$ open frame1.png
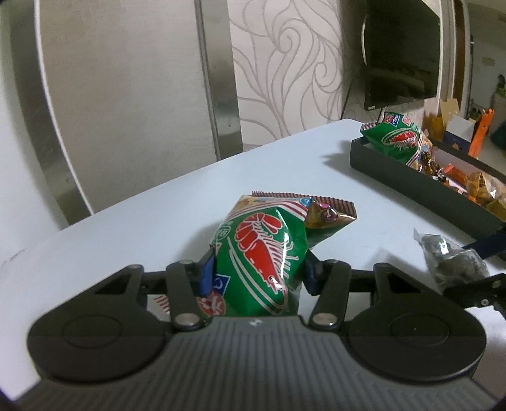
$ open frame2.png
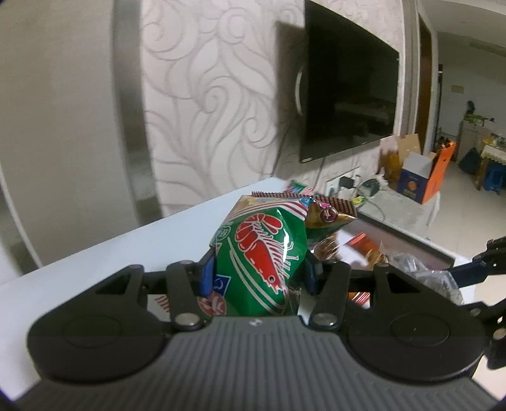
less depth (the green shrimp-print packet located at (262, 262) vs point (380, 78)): green shrimp-print packet located at (262, 262)
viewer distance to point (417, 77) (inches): 54.2
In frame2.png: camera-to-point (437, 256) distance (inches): 10.4
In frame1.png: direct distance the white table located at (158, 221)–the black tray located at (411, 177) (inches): 12.5
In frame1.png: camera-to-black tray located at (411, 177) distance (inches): 9.8
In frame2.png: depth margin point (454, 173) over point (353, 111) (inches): 84.3
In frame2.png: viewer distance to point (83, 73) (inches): 11.5
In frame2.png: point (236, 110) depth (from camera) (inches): 23.8
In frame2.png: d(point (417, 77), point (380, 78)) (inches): 35.7
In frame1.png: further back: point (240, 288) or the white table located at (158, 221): white table located at (158, 221)
